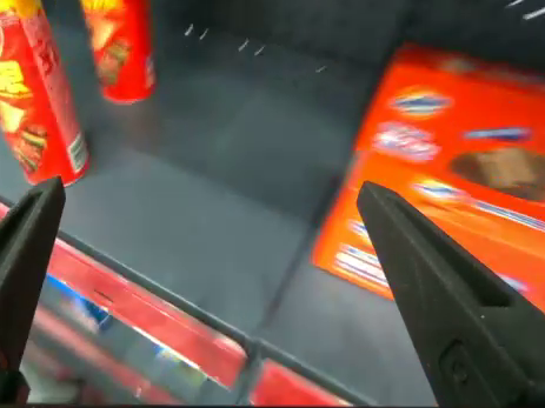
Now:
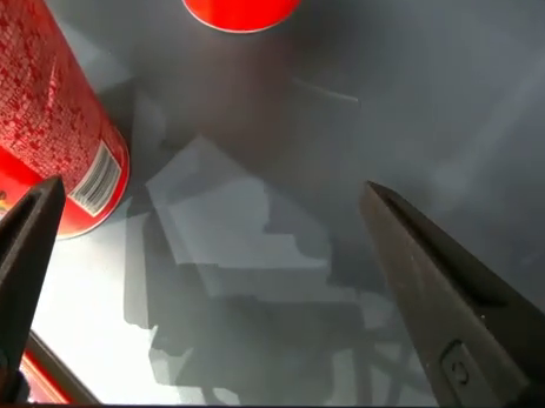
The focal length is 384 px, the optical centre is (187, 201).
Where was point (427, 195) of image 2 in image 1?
[227, 143]
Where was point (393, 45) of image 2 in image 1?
[208, 90]
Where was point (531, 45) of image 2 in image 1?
[269, 84]
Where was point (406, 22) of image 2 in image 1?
[213, 82]
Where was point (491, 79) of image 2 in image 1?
[253, 98]
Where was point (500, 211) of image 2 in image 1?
[261, 144]
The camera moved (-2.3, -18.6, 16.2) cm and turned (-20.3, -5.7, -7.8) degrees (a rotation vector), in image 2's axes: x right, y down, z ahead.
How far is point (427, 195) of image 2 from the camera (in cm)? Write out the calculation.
In image 1: (227, 143)
Lens distortion: small
Without the rotation = (227, 143) rotated by (20.3, 5.7, 7.8) degrees = (293, -3)
Shift in y = -3 - 195 = -198 px
Pixels from centre = -3 - 201 = -204 px
Depth = (focal length * move down - pixels from centre * move ahead) / shift = (384 * (-18.6) - (-204) * 16.2) / (-198) = (-7142.4 - (-3304.8)) / (-198) = -3837.6 / (-198) = 19.4 cm
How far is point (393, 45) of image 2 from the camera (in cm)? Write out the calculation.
In image 1: (208, 90)
Lens distortion: small
Without the rotation = (208, 90) rotated by (20.3, 5.7, 7.8) degrees = (284, -77)
Shift in y = -77 - 45 = -122 px
Pixels from centre = -77 - 201 = -278 px
Depth = (focal length * move down - pixels from centre * move ahead) / shift = (384 * (-18.6) - (-278) * 16.2) / (-122) = (-7142.4 - (-4503.6)) / (-122) = -2638.8 / (-122) = 21.6 cm
